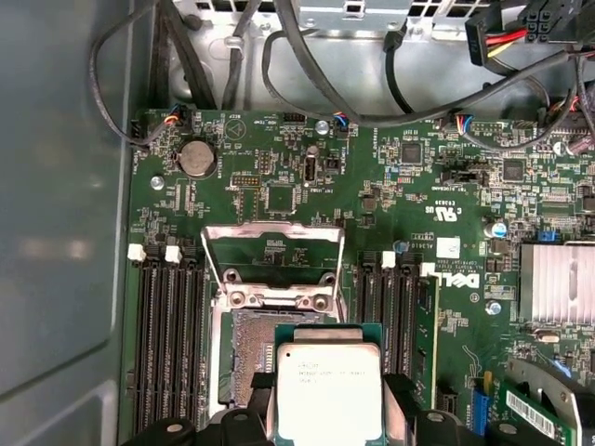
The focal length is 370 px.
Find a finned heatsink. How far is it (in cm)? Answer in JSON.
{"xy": [556, 273], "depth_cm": 19.5}
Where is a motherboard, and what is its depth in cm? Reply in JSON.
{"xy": [424, 234], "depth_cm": 20.8}
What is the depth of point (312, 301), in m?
0.203
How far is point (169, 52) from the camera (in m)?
0.233
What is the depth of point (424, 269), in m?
0.189
